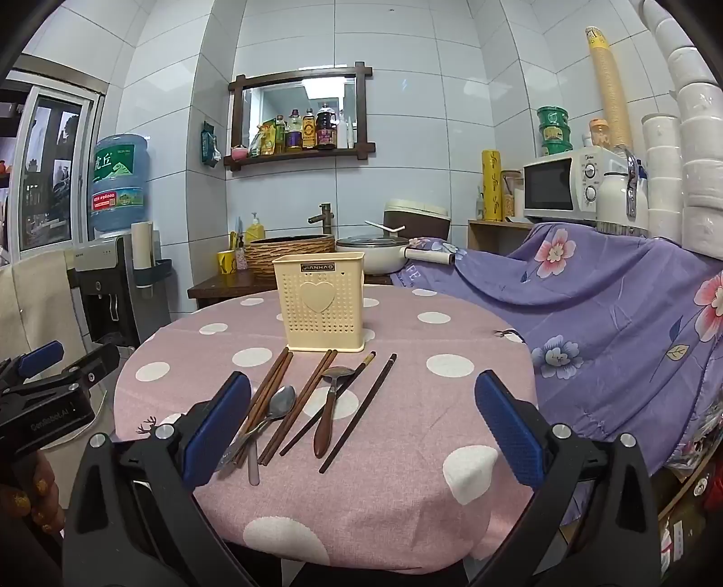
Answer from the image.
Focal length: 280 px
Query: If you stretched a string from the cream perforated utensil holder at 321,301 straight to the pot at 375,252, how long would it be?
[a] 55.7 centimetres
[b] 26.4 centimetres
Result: [a] 55.7 centimetres
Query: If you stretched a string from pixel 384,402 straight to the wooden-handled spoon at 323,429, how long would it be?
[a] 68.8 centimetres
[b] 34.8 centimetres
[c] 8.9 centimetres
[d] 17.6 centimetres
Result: [c] 8.9 centimetres
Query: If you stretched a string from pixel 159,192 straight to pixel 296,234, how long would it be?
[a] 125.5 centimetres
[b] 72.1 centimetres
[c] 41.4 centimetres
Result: [b] 72.1 centimetres
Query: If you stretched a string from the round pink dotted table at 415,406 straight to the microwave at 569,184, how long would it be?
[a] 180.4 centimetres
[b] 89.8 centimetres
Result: [b] 89.8 centimetres
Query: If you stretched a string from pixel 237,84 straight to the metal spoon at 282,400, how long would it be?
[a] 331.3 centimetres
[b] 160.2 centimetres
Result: [b] 160.2 centimetres
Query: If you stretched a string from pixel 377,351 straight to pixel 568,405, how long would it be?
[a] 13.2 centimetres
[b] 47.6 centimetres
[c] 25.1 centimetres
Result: [b] 47.6 centimetres
